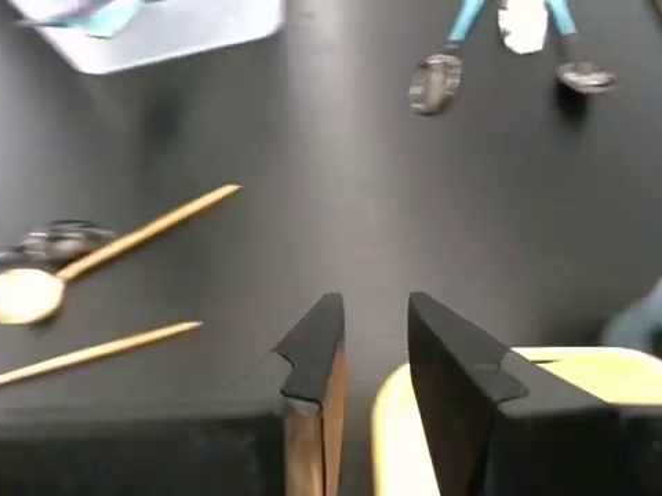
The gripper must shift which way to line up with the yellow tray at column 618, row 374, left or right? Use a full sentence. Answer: The side of the gripper that the yellow tray at column 618, row 374 is on is the right.
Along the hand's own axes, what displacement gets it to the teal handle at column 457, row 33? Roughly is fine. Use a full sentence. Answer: The TCP reaches the teal handle at column 457, row 33 after a tool-frame translation of 10 cm right, 9 cm up and 33 cm forward.
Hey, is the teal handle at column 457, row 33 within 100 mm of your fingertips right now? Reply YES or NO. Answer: NO
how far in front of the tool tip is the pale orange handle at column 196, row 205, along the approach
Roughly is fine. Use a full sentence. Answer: Along where the gripper points, the separation between its tips and the pale orange handle at column 196, row 205 is 22 cm.
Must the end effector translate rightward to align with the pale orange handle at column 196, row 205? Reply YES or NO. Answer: NO
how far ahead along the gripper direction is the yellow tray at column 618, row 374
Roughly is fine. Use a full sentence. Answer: The axial distance from the jaws to the yellow tray at column 618, row 374 is 8 cm.
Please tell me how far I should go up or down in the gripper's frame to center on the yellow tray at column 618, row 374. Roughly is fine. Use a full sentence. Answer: In gripper coordinates, the vertical correction needed to align with the yellow tray at column 618, row 374 is 7 cm down.
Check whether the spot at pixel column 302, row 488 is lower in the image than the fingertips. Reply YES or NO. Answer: YES.
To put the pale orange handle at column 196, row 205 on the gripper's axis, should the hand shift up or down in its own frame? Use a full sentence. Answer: In gripper coordinates, the vertical direction toward the pale orange handle at column 196, row 205 is down.
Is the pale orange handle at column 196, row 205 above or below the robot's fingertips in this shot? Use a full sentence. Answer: In the shot, the pale orange handle at column 196, row 205 is above the robot's fingertips.
